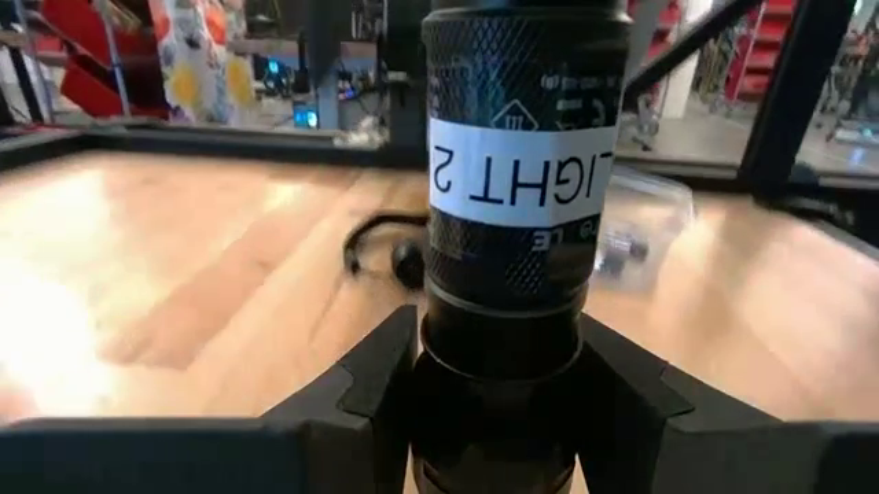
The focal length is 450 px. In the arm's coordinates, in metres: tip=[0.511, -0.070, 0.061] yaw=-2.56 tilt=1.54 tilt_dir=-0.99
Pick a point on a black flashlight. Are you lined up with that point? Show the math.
Black flashlight: pixel (515, 206)
Spot straight below the gripper: below the picture
Gap right in the picture ~ -0.001 m
Gap up in the picture ~ -0.033 m (measured parallel to the ground, though from here the point appears above the landing spot)
Picture right, in the arm's axes = (cos(yaw), sin(yaw)) = (cos(-2.56), sin(-2.56)) = (-0.836, -0.549)
Picture up, in the arm's axes = (-sin(yaw), cos(yaw)) = (0.549, -0.836)
Move = gap right * picture right + gap up * picture up = -0.001 * (-0.836, -0.549) + (-0.033) * (0.549, -0.836) = (-0.017, 0.028) m
Target = tip + move = (0.511, -0.070) + (-0.017, 0.028) = (0.494, -0.042) m
Length of the move = sqrt((-0.017)**2 + 0.028**2) = 0.033 m
Lined up (within 0.02 m)? 0.033 >= 0.02, so no
